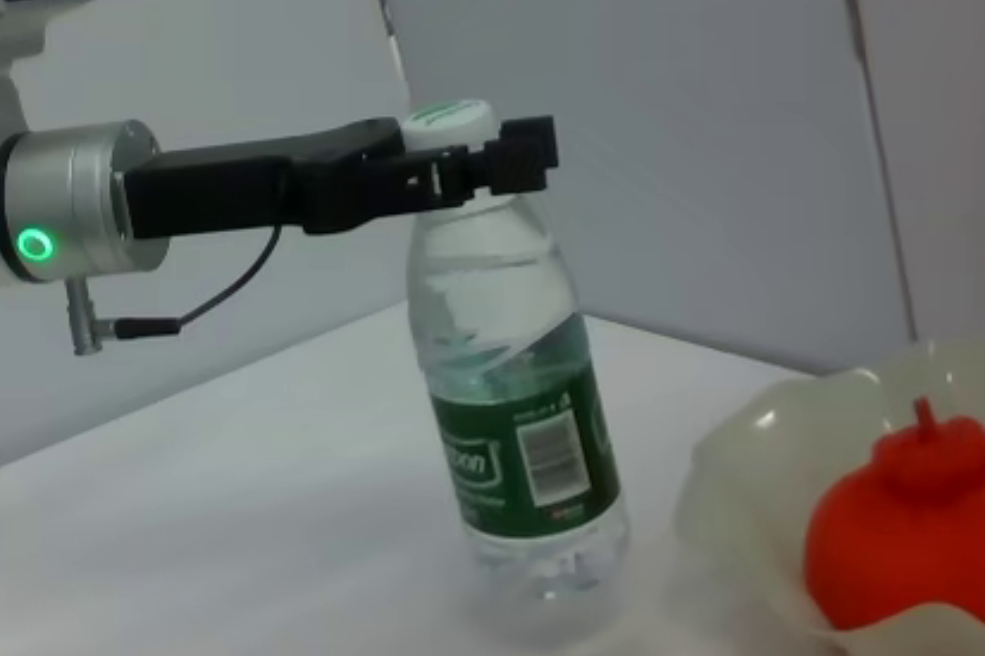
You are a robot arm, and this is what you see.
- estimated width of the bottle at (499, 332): 5.9 cm
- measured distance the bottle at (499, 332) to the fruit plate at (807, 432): 15.6 cm
